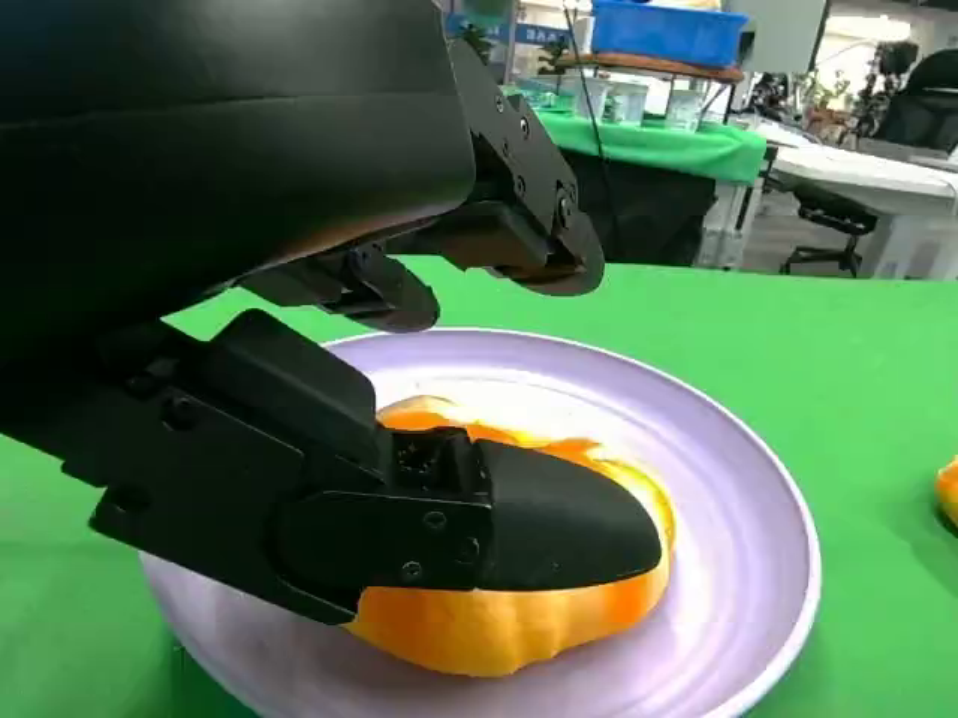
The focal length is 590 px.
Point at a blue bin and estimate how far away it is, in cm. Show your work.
Location: (666, 29)
Edge pixels: (593, 24), (739, 42)
Size in the image = √((739 − 593)² + (42 − 24)²) = 147 px
Actual size ≈ 23.2 cm
Distance from the camera = focal length × actual size ÷ size in the image = 590 × 23.2 ÷ 147 = 93.1 cm
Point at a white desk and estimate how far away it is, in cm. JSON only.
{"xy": [874, 180], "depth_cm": 95.7}
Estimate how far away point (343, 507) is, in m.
0.088
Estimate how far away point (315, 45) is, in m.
0.067
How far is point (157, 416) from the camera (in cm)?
7.7
